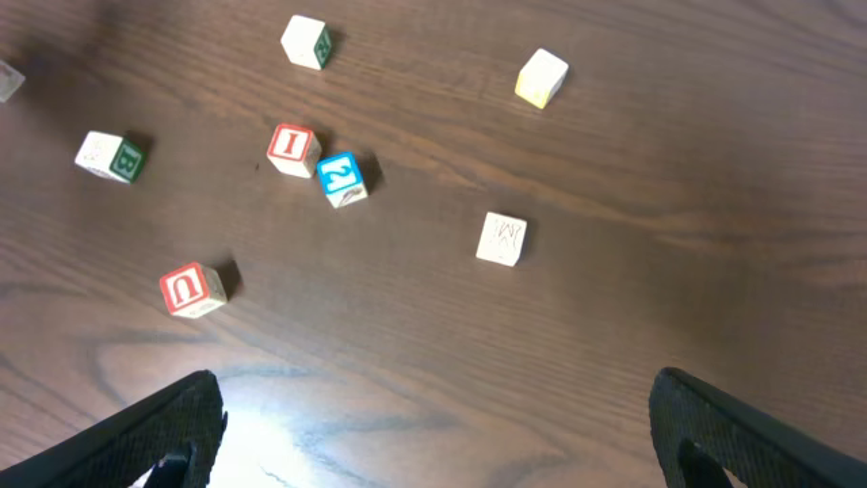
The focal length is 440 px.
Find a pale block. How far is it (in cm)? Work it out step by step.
Pixel: (501, 243)
Edge pixels: (496, 262), (508, 216)
Apparent size = sqrt((508 - 496)^2 + (262 - 216)^2) = 48 px
Real size: about 3.5 cm
Distance from the camera = focal length * real size / apparent size = 440 * 3.5 / 48 = 32.1 cm
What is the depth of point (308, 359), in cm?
33.4
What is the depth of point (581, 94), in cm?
38.9
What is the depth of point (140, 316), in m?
0.35
